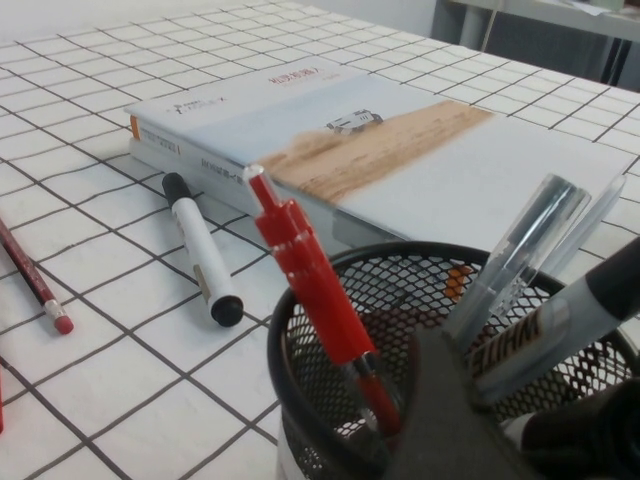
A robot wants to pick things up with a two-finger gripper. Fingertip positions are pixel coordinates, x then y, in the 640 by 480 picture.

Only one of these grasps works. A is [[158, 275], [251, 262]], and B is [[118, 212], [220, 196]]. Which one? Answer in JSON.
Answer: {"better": "A", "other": "misses"}

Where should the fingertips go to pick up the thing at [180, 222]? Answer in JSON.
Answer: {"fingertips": [[168, 268], [238, 258]]}

